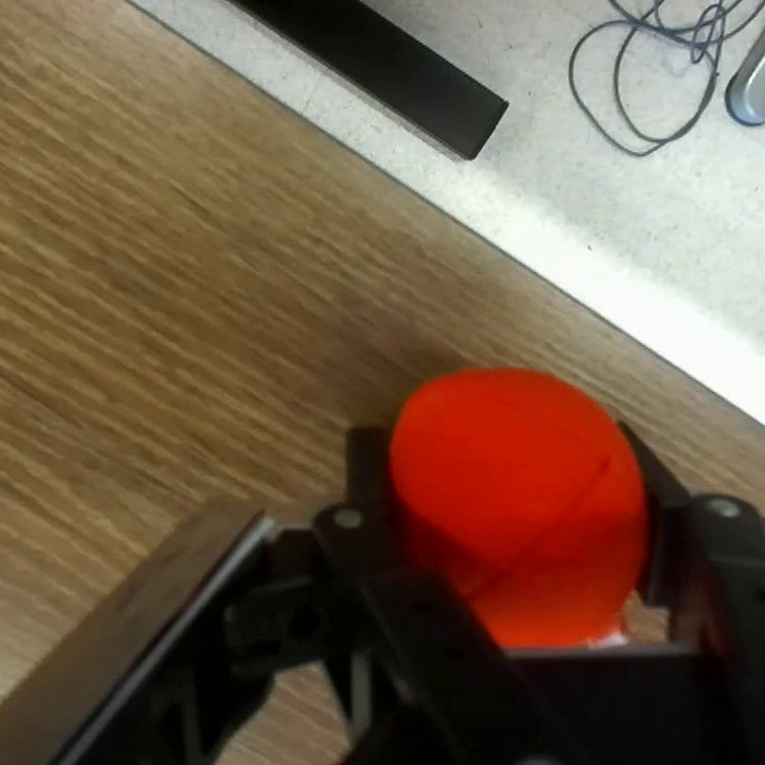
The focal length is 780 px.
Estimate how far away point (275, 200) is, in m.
0.16
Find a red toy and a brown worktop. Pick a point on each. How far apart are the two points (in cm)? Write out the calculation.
Red toy: at (521, 511), depth ≈ 12.9 cm
Brown worktop: at (21, 267), depth ≈ 15.7 cm
Difference in the image plane ≈ 10.6 cm
Depth difference = 15.7 - 12.9 = 2.8 cm
Total distance = √(difference in the image plane² + depth difference²) = √(10.6² + 2.8²) = 11.0 cm
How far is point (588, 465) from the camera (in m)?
0.13
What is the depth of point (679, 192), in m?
0.88
